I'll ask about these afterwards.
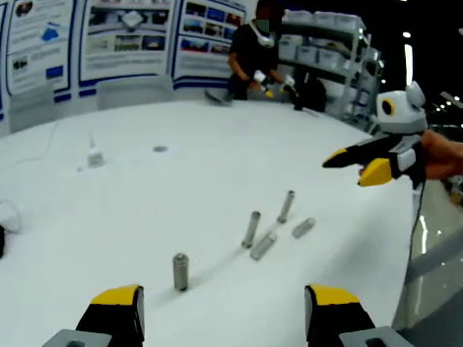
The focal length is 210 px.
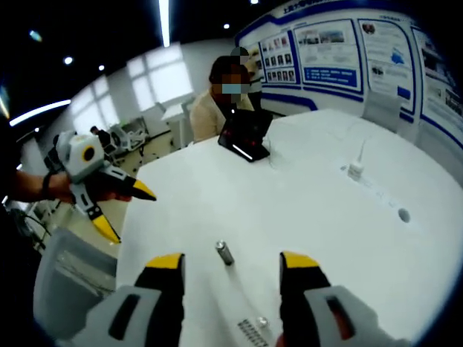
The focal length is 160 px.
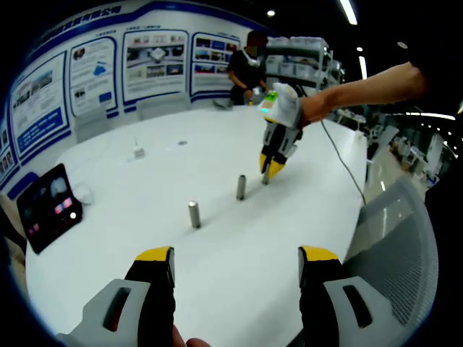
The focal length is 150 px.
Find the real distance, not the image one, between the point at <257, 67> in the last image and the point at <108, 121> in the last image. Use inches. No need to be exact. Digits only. 75
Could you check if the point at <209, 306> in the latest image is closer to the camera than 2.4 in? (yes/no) no
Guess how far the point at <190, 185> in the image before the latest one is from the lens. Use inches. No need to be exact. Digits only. 16
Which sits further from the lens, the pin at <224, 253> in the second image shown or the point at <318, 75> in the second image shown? point at <318, 75> in the second image shown
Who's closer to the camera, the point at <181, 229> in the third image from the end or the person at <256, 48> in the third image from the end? point at <181, 229> in the third image from the end
